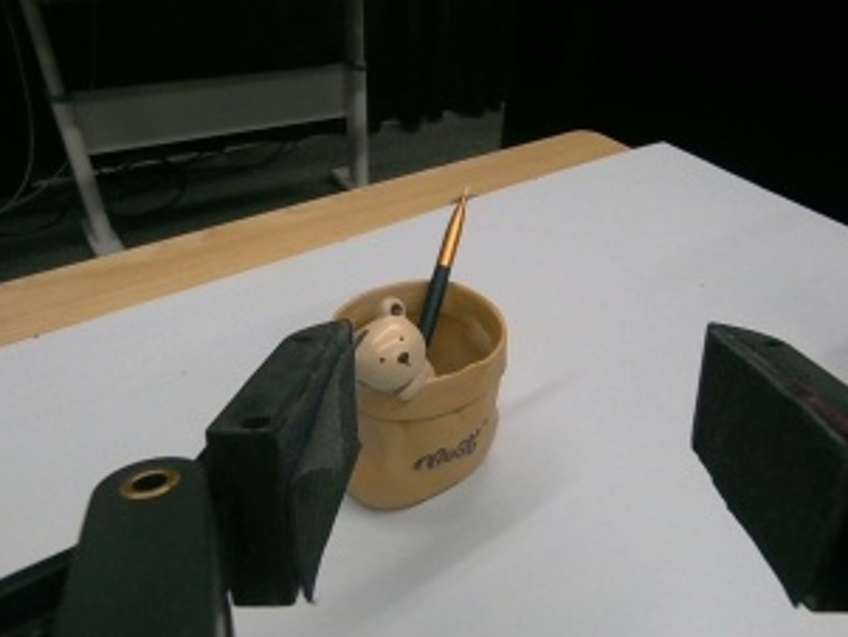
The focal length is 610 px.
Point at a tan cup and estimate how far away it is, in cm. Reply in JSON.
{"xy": [426, 410], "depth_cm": 24.2}
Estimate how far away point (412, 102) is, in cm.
219.6
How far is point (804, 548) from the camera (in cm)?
7.5
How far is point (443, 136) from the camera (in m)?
2.332
